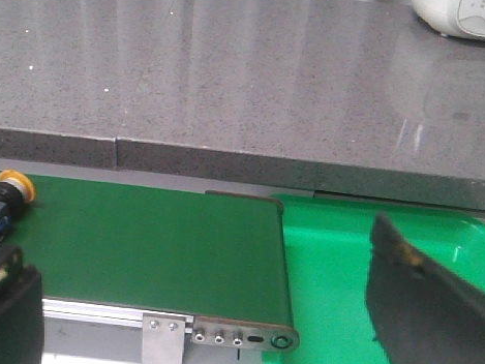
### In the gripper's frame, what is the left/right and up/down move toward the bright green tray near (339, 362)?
right 12.5 centimeters, down 26.8 centimeters

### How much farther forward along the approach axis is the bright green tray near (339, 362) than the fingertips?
25.2 centimeters

